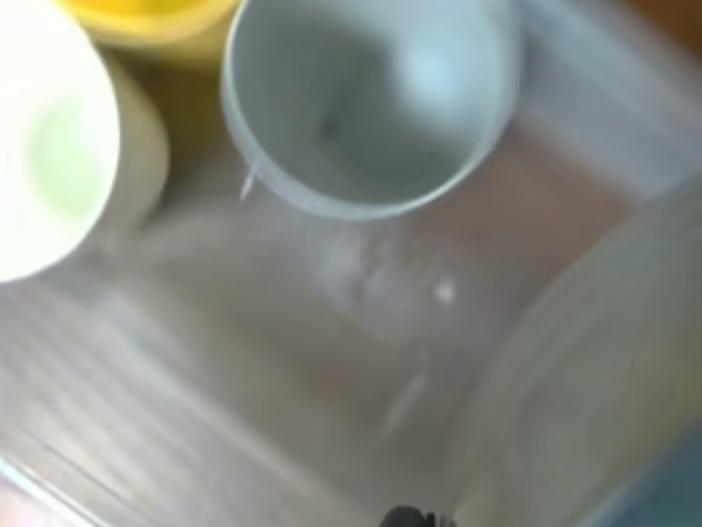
Give me the depth of pixel [261, 261]. Answer in centimetres. Roughly is fine. I'd estimate 30 centimetres.
At what distance from the camera does pixel [228, 393] appear? Answer in centimetres. Roughly is fine. It's about 31 centimetres away.
From the camera, how far is pixel [133, 405]? Answer in centimetres. Roughly is fine. Around 31 centimetres.
Say which is more distant from the camera: pixel [525, 148] or pixel [26, 56]. It's pixel [525, 148].
In the actual world, pixel [133, 405] is how far from pixel [26, 56]? Answer in centimetres. Roughly is fine. Best guess: 14 centimetres.
